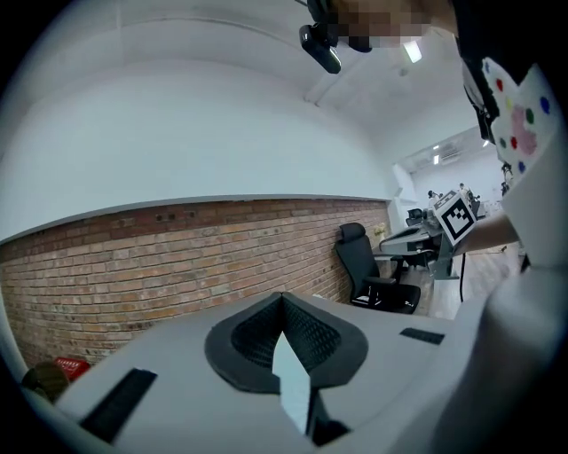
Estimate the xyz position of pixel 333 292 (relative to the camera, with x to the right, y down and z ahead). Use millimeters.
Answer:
(485, 613, 1143)

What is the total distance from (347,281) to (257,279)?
3.214ft

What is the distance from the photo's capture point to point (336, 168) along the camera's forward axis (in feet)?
4.143

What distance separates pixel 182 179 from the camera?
0.577 m

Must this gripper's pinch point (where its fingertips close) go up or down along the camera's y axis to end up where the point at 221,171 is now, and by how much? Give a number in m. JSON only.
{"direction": "up", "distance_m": 0.371}

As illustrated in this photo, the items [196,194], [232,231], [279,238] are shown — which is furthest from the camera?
[279,238]

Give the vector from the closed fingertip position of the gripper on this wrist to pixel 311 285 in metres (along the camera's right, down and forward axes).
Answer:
(0.240, 0.424, 0.926)

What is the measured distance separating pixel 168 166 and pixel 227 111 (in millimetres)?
603

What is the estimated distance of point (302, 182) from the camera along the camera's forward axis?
984mm

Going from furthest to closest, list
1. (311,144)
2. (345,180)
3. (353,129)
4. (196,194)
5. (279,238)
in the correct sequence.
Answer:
1. (353,129)
2. (345,180)
3. (311,144)
4. (279,238)
5. (196,194)

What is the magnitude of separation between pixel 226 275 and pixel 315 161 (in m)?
1.141

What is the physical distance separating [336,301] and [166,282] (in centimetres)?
137.1

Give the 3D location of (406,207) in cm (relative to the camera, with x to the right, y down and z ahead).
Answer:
(297.2, -48.8, 250.4)

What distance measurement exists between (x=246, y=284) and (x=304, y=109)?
1.828 meters

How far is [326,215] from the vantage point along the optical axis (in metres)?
1.255

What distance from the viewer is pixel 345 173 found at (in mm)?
1344

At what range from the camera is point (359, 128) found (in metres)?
2.030

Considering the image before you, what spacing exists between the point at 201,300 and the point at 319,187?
46.07 inches

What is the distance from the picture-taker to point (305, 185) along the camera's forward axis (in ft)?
3.263

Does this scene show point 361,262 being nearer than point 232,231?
No

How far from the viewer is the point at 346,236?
3.852 feet

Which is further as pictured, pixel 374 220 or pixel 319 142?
pixel 374 220

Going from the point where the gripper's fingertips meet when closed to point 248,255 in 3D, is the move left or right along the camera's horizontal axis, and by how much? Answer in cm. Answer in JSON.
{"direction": "left", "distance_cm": 21.8}

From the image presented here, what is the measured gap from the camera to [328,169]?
3.903 ft

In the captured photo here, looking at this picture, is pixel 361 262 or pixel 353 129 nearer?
pixel 361 262

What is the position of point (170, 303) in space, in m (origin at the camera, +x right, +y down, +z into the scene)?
(-0.614, 0.424, 0.552)

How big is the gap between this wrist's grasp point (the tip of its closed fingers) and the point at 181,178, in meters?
0.767
